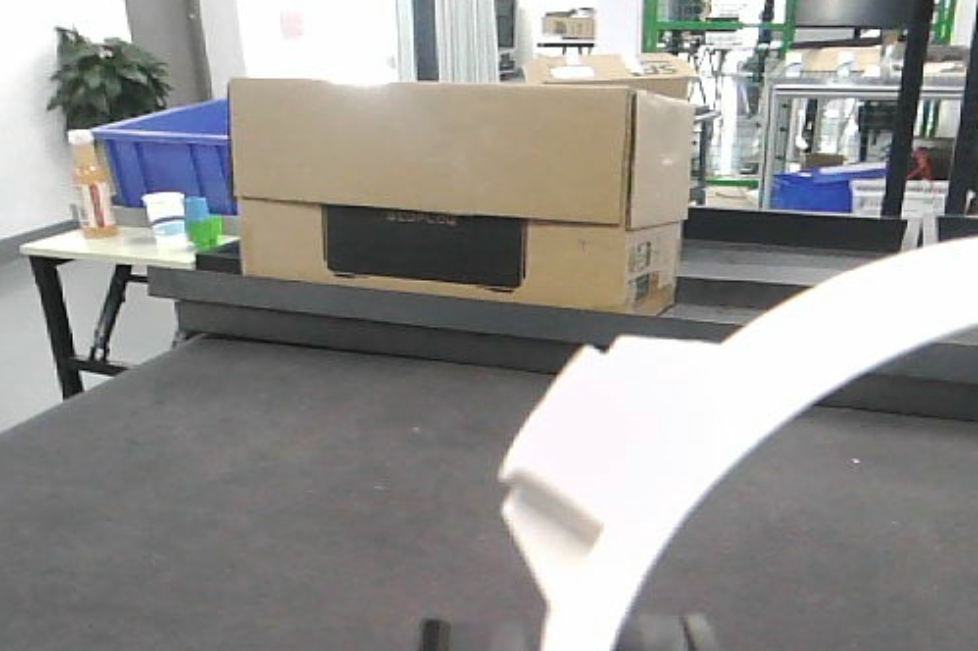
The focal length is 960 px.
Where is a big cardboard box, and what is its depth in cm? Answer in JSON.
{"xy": [504, 193], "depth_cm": 98.9}
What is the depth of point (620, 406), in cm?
10.6
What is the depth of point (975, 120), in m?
1.738
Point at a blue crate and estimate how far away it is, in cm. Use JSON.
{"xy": [173, 150], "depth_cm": 175.6}
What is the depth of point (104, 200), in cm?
174.9
